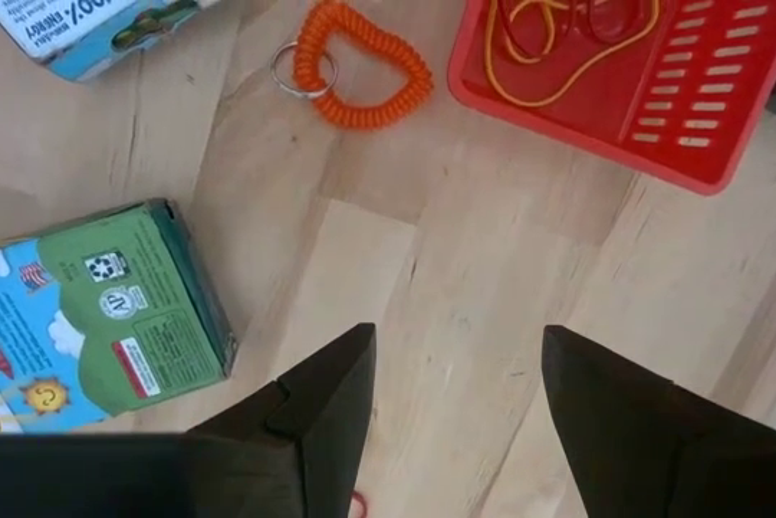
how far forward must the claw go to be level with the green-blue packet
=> 2.1 in
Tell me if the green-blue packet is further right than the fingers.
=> No
